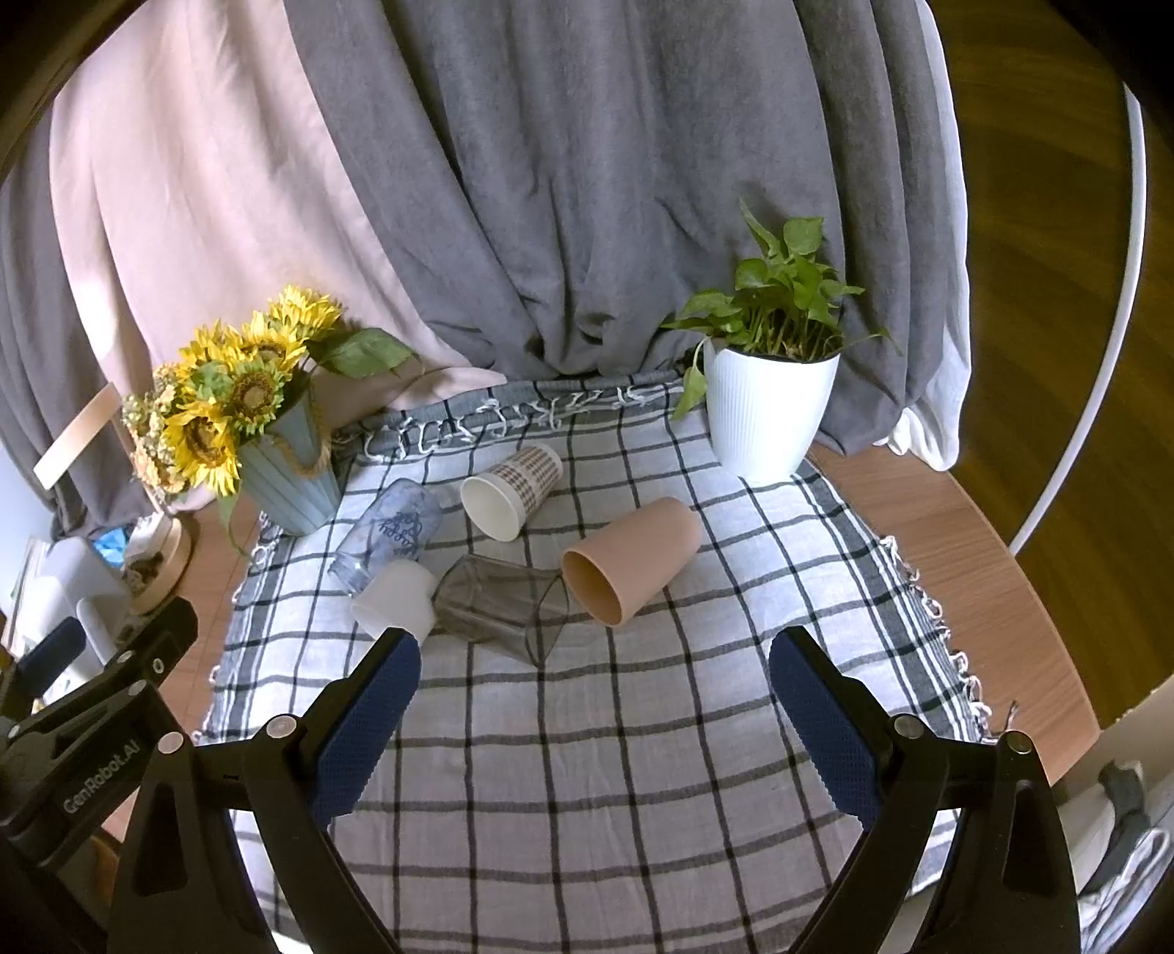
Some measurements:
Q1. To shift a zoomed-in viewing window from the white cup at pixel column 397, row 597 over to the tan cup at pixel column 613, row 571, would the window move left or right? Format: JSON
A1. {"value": "right"}

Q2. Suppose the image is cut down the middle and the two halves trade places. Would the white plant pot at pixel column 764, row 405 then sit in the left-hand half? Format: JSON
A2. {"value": "yes"}

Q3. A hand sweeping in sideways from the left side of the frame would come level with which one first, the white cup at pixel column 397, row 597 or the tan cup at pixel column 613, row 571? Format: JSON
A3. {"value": "the white cup"}

